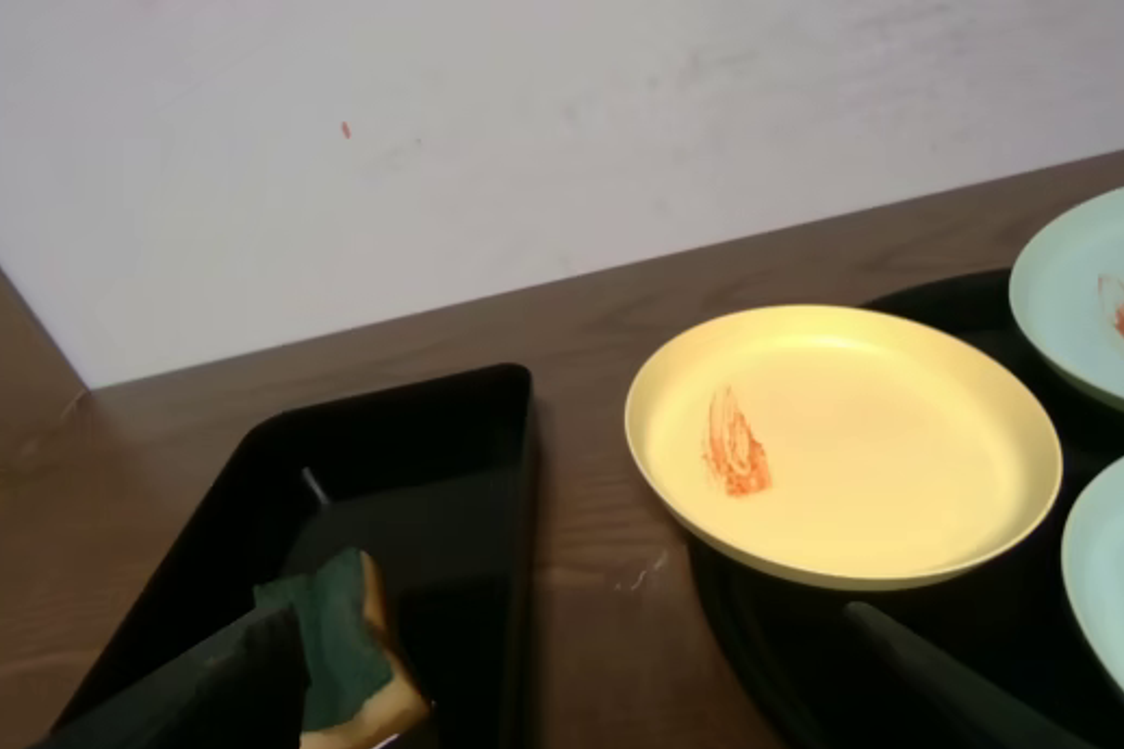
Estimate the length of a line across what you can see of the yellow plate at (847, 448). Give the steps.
True size ≈ 18.0 cm
Opposite edges: (632, 448), (1059, 448)
Size in pixels = 1059 - 632 = 427 px
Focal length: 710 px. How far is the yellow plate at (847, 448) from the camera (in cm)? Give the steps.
Depth = focal length · true size / size in pixels = 710 · 18.0 / 427 = 29.9 cm
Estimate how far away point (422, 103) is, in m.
0.551
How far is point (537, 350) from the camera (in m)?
0.531
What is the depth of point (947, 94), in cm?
53.7
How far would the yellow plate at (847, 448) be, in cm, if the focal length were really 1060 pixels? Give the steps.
Depth = focal length · true size / size in pixels = 1060 · 18.0 / 427 = 44.7 cm
